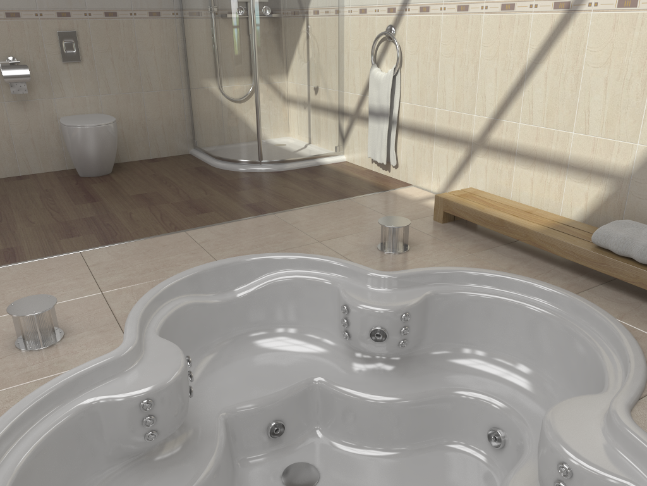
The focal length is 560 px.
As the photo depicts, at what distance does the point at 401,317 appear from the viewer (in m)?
2.19

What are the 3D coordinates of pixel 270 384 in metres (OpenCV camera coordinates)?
(-0.22, 0.58, 2.30)

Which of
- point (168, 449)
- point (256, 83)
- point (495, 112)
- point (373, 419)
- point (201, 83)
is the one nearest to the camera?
point (168, 449)

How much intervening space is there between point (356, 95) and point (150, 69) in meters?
1.55

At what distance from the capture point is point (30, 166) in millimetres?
3918

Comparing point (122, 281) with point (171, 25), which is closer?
point (122, 281)

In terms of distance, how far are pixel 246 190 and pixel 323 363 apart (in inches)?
57.3

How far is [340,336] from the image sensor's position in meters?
2.45

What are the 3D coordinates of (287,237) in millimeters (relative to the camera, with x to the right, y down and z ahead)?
(-175, -26, 2744)

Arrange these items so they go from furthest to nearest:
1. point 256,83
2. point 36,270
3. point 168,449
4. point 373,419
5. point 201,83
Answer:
point 201,83 → point 256,83 → point 36,270 → point 373,419 → point 168,449

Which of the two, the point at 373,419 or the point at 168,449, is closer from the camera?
the point at 168,449

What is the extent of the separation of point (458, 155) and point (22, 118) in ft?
9.50

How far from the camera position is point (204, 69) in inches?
155

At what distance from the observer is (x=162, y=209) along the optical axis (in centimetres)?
317

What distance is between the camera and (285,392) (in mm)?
2254

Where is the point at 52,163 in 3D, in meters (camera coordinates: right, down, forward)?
(-1.93, -0.56, 3.98)

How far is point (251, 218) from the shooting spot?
9.89ft

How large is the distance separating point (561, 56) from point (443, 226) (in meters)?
0.95

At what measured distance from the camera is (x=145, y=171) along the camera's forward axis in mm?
3968

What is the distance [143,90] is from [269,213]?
1.78m

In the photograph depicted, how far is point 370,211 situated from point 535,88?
103cm

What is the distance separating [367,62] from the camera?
374 centimetres
